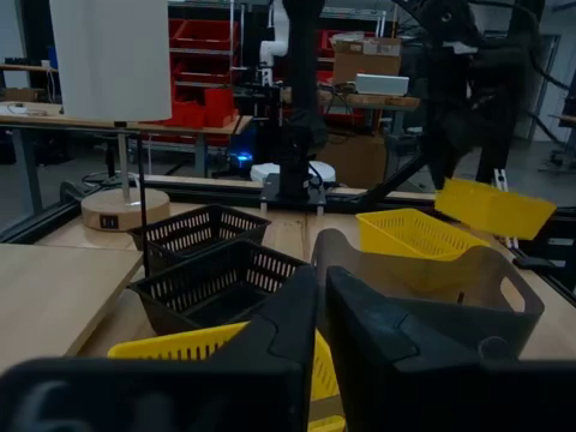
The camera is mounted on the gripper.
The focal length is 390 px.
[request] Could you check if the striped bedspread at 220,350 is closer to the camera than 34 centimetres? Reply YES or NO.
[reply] Can't see any striped bedspread
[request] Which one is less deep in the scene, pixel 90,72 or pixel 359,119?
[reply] pixel 90,72
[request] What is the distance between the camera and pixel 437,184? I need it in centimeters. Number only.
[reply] 61.5
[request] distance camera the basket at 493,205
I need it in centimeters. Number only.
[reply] 53.2
